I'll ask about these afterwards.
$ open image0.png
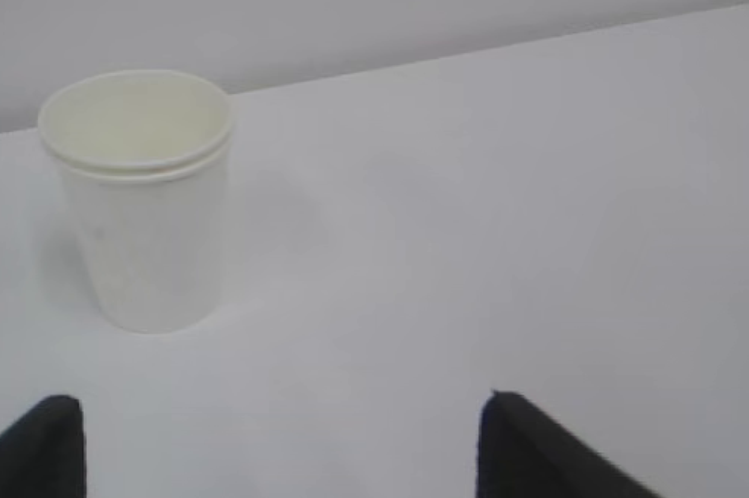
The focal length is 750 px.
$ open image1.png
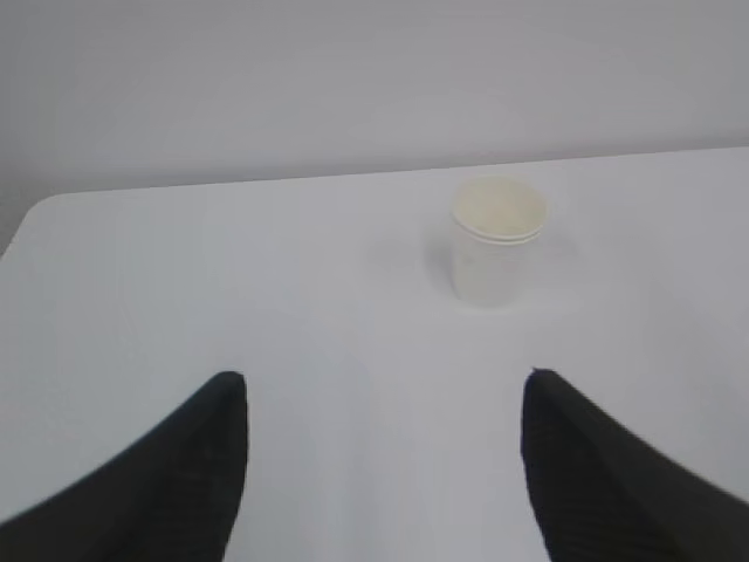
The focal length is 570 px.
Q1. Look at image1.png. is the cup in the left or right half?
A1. Right.

